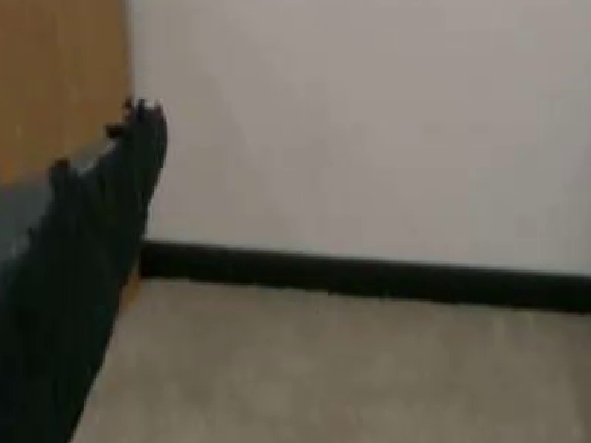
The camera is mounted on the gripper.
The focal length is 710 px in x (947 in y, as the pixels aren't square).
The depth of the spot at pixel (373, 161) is 1088 mm.
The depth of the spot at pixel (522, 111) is 1014 mm.
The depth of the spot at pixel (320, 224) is 1135 mm.
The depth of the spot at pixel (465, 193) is 1069 mm.
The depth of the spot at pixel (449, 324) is 1075 mm.
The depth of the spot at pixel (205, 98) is 1121 mm.
